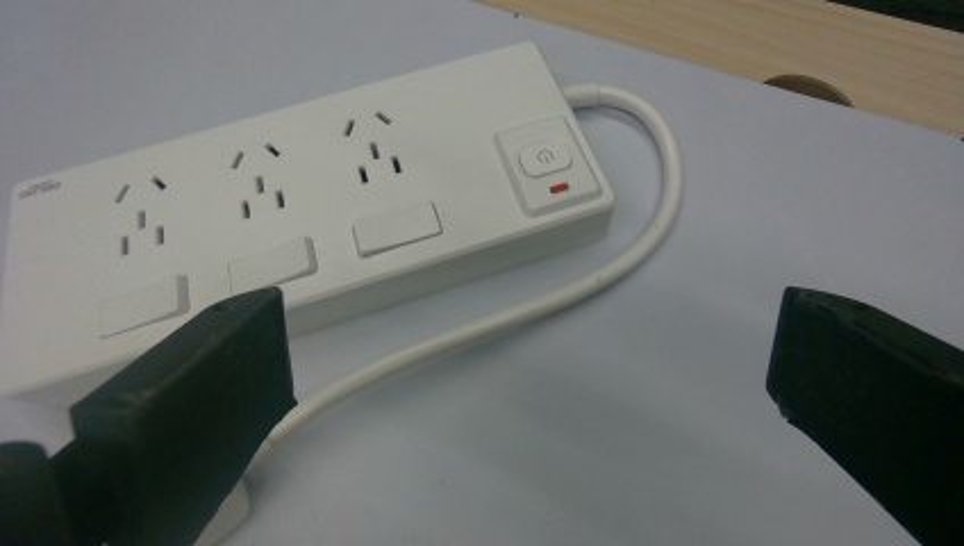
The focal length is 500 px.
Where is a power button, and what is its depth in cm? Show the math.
Pixel: (544, 158)
Edges: (524, 165), (568, 150)
Span in pixels = sqrt((568 - 524)^2 + (165 - 150)^2) = 46 px
Physical span ≈ 1.7 cm
Distance from the camera = focal length * physical span / span in pixels = 500 * 1.7 / 46 = 18.5 cm
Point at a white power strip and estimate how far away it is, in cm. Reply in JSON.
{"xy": [362, 199], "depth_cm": 17.8}
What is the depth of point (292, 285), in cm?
16.6
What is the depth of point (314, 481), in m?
0.16
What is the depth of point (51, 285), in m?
0.17
